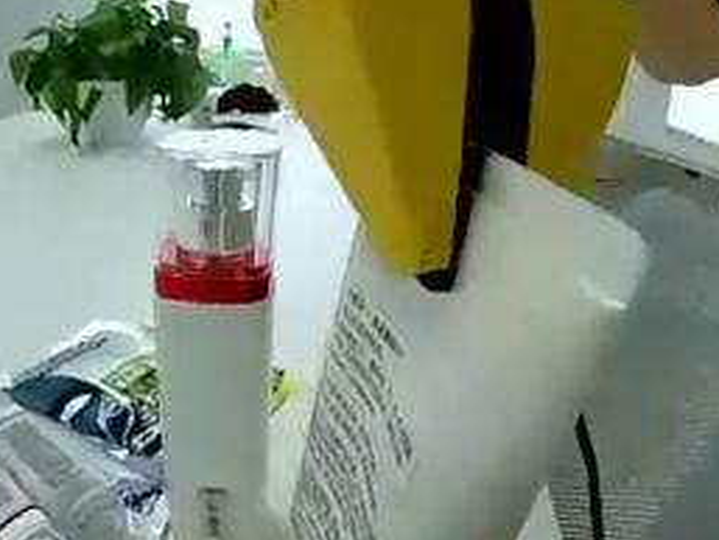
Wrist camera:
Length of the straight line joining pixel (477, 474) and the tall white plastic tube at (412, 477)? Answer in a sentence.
A string stretched from pixel (477, 474) to the tall white plastic tube at (412, 477) would measure 1 cm.
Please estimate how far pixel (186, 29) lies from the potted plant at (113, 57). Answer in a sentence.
The distance separating pixel (186, 29) and the potted plant at (113, 57) is roughly 18 cm.
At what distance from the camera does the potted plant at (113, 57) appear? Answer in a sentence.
In this image, the depth of the potted plant at (113, 57) is roughly 90 cm.
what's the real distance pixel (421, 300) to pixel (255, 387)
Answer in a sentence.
The actual distance between pixel (421, 300) and pixel (255, 387) is close to 13 cm.
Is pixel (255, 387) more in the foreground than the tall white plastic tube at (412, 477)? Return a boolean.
False
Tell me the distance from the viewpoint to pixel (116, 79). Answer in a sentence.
Pixel (116, 79) is at a depth of 92 cm.
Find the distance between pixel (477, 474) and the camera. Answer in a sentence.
Pixel (477, 474) sits 7 cm from the camera.
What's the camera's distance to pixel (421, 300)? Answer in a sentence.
From the lens, pixel (421, 300) is about 8 cm away.
